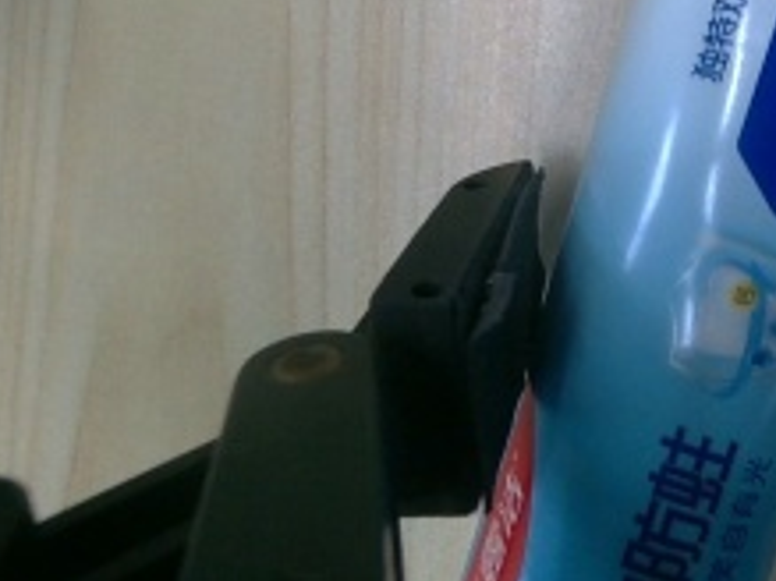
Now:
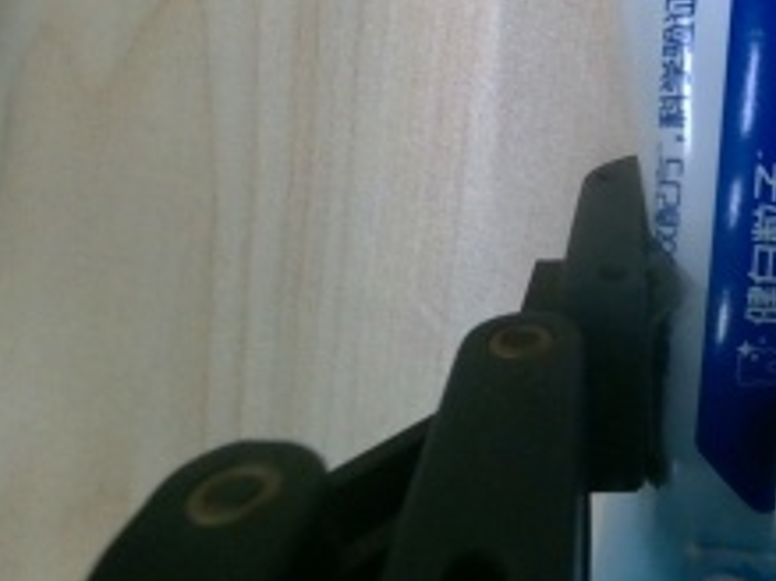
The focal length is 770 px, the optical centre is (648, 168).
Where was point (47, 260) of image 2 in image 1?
[128, 86]
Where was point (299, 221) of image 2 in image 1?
[374, 31]
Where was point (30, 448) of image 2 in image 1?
[124, 277]
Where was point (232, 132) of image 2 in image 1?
out of view
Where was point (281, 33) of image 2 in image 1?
out of view
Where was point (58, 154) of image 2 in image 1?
out of view
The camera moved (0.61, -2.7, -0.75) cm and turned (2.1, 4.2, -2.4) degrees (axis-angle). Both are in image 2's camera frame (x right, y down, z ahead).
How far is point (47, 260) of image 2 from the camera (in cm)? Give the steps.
Same point in image 1: (128, 86)
Lens distortion: small
Without the rotation = (128, 86) rotated by (-2.1, -4.2, 2.4) degrees = (47, 87)
Shift in y = 87 - 260 = -173 px
Pixels from centre = 87 - 168 = -81 px
Depth = (focal length * move down - pixels from centre * move ahead) / shift = (770 * (-2.7) - (-81) * (-0.75)) / (-173) = (-2079 - 60.75) / (-173) = -2139.75 / (-173) = 12.4 cm
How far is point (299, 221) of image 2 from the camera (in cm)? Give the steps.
Same point in image 1: (374, 31)
Lens distortion: small
Without the rotation = (374, 31) rotated by (-2.1, -4.2, 2.4) degrees = (316, 44)
Shift in y = 44 - 221 = -177 px
Pixels from centre = 44 - 168 = -124 px
Depth = (focal length * move down - pixels from centre * move ahead) / shift = (770 * (-2.7) - (-124) * (-0.75)) / (-177) = (-2079 - 93) / (-177) = -2172 / (-177) = 12.3 cm
